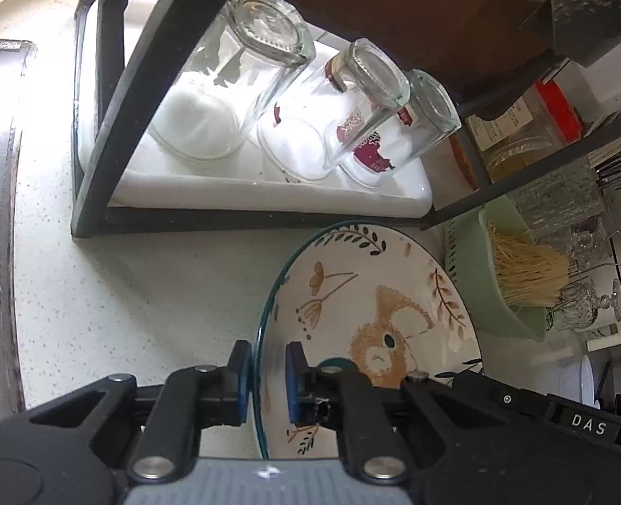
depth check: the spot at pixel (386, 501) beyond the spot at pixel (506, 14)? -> nope
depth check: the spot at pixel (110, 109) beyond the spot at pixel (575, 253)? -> nope
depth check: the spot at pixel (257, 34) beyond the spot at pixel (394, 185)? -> nope
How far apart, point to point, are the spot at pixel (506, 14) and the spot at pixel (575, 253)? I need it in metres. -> They're about 0.368 m apart.
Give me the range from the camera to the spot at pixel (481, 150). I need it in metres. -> The spot at pixel (481, 150) sits about 0.432 m away.
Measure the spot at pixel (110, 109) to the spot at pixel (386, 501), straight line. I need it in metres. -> roughly 0.112 m
